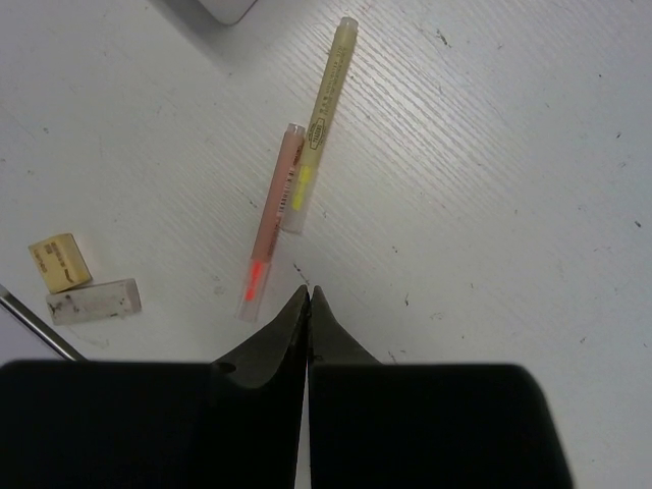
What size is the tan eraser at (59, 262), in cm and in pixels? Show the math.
Real size ≈ 3.2 cm
Edge pixels: (48, 238), (71, 287)
Size in pixels = √((71 − 48)² + (287 − 238)²) = 54 px
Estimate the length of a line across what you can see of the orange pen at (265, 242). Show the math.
Real size ≈ 12.2 cm
Edge pixels: (245, 320), (297, 125)
Size in pixels = √((297 − 245)² + (320 − 125)²) = 202 px
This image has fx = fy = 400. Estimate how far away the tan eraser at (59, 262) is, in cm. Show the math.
Depth = focal length × real size / size in pixels = 400 × 3.2 / 54 = 23.7 cm
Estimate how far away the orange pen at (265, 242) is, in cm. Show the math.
Depth = focal length × real size / size in pixels = 400 × 12.2 / 202 = 24.2 cm
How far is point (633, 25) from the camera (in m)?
0.209
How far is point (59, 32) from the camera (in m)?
0.229
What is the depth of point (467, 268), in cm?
23.7
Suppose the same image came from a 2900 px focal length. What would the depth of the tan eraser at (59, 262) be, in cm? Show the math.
Depth = focal length × real size / size in pixels = 2900 × 3.2 / 54 = 171.9 cm
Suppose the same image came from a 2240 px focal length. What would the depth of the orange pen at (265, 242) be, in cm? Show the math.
Depth = focal length × real size / size in pixels = 2240 × 12.2 / 202 = 135.3 cm
